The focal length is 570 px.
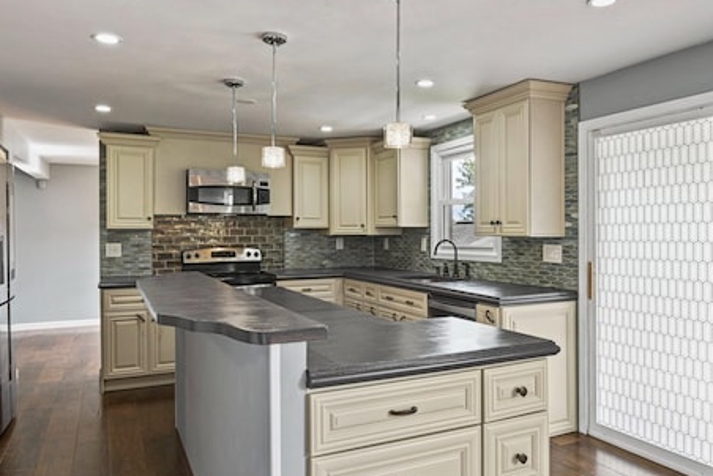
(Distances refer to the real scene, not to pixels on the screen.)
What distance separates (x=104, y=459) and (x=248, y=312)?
85.6 inches

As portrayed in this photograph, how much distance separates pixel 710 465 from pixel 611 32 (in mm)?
2355

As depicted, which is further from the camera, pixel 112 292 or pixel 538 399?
pixel 112 292

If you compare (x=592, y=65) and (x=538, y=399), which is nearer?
(x=538, y=399)

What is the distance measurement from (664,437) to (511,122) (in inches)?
87.0

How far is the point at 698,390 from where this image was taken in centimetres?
306

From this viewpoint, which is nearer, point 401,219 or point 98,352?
point 401,219

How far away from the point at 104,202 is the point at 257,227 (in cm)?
149

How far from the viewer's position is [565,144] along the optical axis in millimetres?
3882

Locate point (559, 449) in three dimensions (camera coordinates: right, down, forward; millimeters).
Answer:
(1273, 1328, 3505)

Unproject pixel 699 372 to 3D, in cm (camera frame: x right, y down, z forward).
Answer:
(190, 75, 305)

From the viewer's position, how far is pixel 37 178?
839cm

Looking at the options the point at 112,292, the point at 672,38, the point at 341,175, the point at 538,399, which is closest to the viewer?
the point at 538,399

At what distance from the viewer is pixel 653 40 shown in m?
2.88

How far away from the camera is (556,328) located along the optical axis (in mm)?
3723

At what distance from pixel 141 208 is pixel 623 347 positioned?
4262mm

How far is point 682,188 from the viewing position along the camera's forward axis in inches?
123

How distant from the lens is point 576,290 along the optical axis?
3.79m

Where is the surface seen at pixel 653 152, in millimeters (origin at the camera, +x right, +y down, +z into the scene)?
(1793, -518, 3312)

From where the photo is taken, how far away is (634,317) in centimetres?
344

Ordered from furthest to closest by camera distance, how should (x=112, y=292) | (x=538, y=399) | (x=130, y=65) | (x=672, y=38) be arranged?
1. (x=112, y=292)
2. (x=130, y=65)
3. (x=672, y=38)
4. (x=538, y=399)

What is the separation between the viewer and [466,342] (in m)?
2.05

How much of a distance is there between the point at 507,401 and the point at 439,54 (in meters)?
2.00
